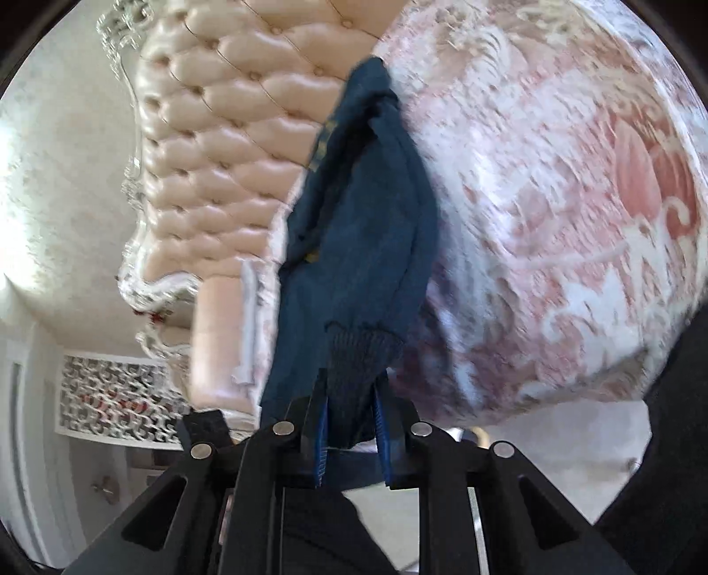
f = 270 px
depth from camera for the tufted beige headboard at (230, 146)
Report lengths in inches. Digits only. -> 23
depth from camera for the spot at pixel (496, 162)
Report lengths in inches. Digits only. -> 5
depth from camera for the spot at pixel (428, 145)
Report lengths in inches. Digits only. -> 6
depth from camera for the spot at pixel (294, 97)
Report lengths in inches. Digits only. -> 19
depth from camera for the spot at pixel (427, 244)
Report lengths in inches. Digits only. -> 5
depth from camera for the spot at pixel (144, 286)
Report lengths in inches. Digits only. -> 37
